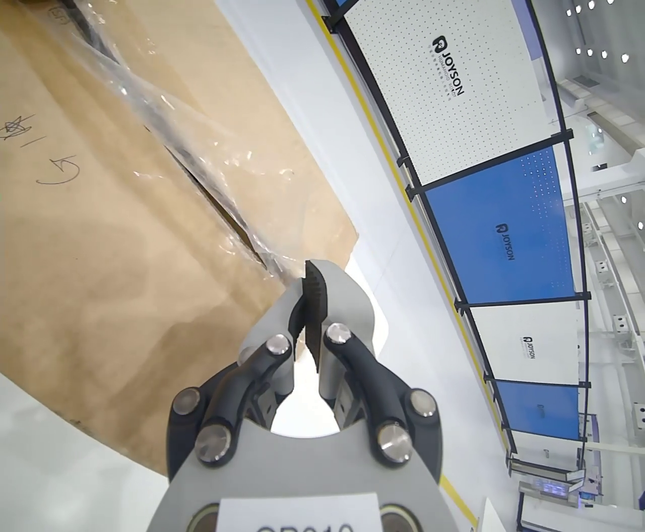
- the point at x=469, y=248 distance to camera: 243.0 centimeters
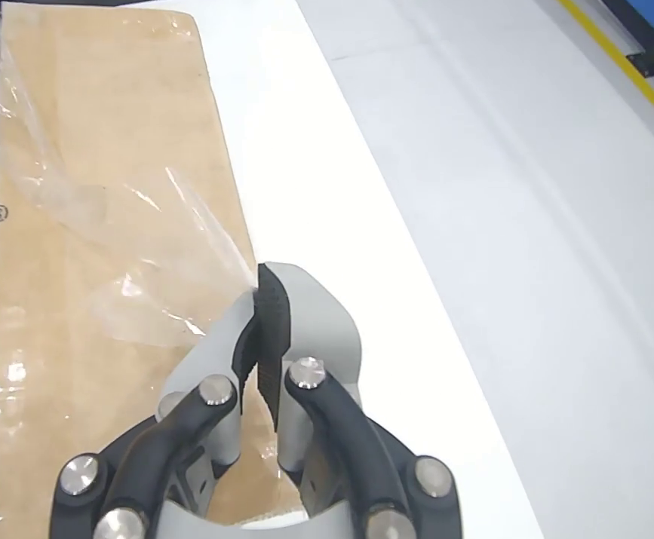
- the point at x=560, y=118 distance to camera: 145.6 centimeters
